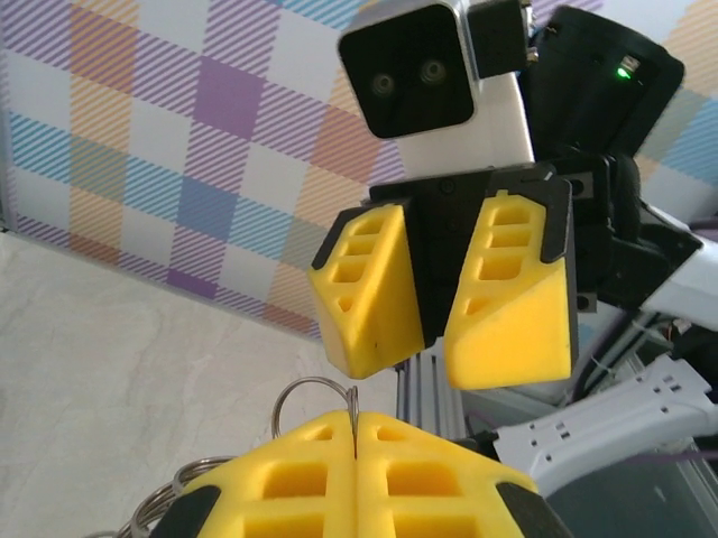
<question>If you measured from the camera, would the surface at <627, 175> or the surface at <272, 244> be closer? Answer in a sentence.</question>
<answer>When the surface at <627, 175> and the surface at <272, 244> are compared by distance to the camera, the closer is the surface at <627, 175>.</answer>
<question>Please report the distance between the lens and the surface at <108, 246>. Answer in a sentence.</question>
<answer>Seen from the camera, the surface at <108, 246> lies at a depth of 29.4 inches.</answer>
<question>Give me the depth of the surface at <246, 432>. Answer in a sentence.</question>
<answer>Along the camera's viewing axis, the surface at <246, 432> is 21.1 inches out.</answer>
